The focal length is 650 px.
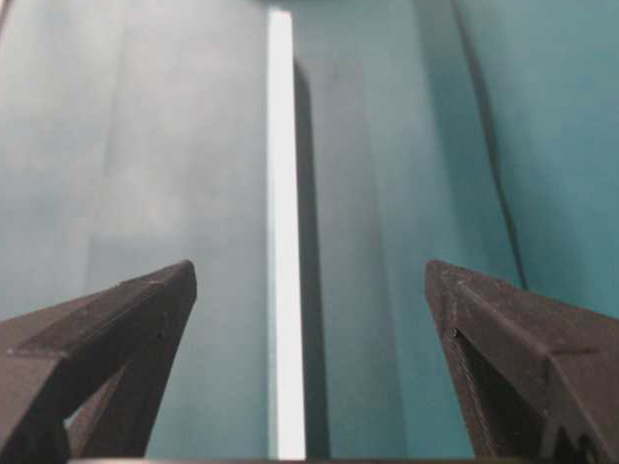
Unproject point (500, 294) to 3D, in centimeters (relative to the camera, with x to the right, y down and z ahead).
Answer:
(3.5, 1.1, 11.8)

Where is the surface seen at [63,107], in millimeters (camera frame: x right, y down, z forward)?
(-216, -109, 566)

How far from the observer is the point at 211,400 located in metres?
0.423

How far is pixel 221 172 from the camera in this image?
0.524 metres

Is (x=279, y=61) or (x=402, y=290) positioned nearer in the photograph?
(x=402, y=290)

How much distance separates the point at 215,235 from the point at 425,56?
0.258 meters

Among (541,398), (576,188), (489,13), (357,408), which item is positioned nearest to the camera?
(541,398)

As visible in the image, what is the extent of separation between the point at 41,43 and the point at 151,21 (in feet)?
0.346

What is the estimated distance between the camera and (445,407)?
0.416 m

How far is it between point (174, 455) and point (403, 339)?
0.169 meters

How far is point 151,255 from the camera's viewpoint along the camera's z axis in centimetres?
48.3

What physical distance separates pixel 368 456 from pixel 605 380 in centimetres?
34.1

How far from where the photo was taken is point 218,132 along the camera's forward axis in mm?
546

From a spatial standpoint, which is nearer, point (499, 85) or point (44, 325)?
point (44, 325)

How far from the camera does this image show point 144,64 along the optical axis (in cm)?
59.1

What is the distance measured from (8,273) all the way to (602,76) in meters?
0.518

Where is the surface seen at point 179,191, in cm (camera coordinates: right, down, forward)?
(-10.4, -3.2, 51.4)

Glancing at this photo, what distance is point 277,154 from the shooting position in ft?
1.693

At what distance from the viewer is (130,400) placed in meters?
0.124

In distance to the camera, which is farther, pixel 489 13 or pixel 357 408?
pixel 489 13

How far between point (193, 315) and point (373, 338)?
0.127 m

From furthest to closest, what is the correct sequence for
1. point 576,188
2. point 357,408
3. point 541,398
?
point 576,188, point 357,408, point 541,398

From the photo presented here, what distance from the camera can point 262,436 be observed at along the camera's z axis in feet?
1.341
